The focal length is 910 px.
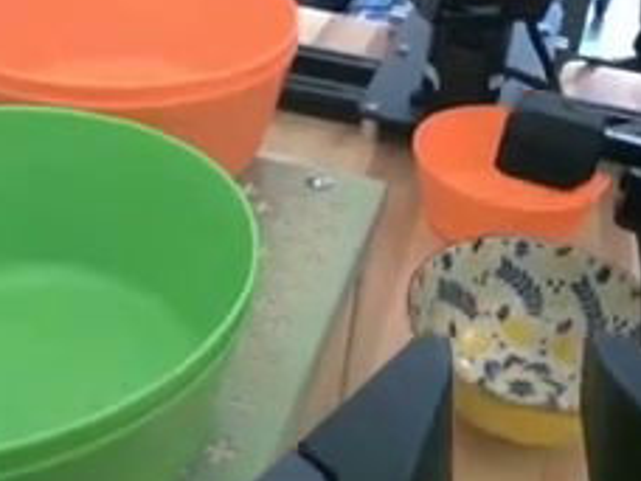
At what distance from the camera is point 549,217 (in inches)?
19.75

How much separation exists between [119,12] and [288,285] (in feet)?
0.44

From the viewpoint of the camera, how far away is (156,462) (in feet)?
0.63

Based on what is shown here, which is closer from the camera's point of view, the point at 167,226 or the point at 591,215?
the point at 167,226

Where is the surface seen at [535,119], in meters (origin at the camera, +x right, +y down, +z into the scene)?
(0.087, -0.049, 0.359)

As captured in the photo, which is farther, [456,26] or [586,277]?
[456,26]

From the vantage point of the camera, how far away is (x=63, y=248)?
0.26 metres

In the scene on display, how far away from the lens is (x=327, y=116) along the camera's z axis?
65.5 cm

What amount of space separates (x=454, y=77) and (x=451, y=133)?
68 mm

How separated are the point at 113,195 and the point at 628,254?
381mm

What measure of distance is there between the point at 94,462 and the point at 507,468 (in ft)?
0.87

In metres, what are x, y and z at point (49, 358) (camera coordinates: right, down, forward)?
(-0.066, 0.029, 0.234)

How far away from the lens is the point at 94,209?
0.821 feet

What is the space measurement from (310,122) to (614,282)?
0.878ft

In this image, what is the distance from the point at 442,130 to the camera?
56.6 centimetres

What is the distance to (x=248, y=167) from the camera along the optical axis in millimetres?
324

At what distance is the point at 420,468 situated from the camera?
73 millimetres

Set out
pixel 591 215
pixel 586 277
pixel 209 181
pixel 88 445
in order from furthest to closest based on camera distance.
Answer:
pixel 591 215
pixel 586 277
pixel 209 181
pixel 88 445

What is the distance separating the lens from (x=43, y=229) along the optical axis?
10.00 inches

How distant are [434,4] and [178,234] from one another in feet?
1.30

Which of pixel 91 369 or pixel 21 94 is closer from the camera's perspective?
pixel 91 369

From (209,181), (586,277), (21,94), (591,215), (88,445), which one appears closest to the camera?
(88,445)

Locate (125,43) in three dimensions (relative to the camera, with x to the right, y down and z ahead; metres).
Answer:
(-0.071, -0.073, 0.346)
